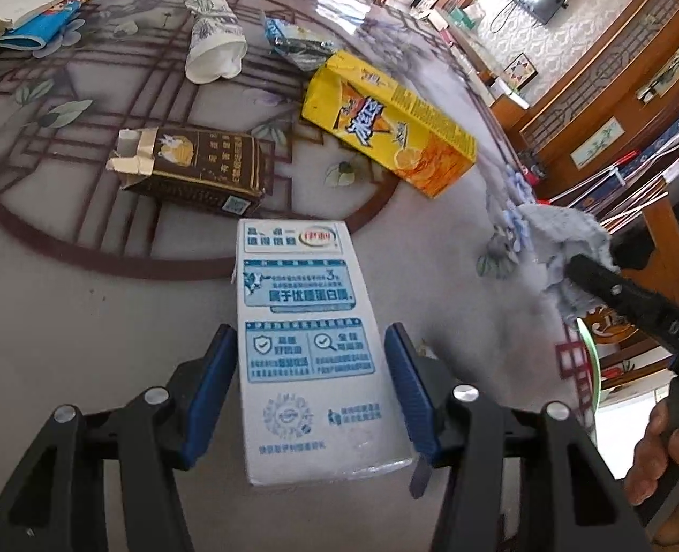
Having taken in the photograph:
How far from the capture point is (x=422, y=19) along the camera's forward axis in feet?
9.804

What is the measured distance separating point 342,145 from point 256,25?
199mm

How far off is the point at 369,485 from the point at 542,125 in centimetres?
281.5

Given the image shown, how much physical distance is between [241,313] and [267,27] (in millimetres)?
271

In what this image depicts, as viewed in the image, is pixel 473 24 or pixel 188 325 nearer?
pixel 188 325

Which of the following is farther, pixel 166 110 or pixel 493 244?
pixel 493 244

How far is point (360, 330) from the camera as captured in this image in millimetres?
116

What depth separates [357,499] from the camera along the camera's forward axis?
147 millimetres

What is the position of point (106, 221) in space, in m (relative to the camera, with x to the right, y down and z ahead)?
(-0.124, -0.027, 0.143)

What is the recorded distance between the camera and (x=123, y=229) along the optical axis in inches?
5.77

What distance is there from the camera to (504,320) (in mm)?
253

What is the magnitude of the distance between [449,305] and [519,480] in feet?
0.527

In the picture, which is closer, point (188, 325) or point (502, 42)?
point (188, 325)

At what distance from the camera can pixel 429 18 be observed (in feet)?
9.367

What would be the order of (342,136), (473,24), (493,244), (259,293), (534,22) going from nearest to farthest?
(259,293)
(342,136)
(493,244)
(534,22)
(473,24)

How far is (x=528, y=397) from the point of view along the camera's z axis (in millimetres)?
233

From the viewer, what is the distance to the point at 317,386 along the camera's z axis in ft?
0.321

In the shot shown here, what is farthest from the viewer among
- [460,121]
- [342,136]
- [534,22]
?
[534,22]

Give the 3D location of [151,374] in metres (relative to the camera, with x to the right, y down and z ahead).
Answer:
(-0.085, 0.047, 0.129)

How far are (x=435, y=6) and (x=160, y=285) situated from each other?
4.432 metres

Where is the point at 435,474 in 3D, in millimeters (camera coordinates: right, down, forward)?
(61, 123, 171)

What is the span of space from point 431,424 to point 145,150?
168 mm

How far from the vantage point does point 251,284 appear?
11.8 cm
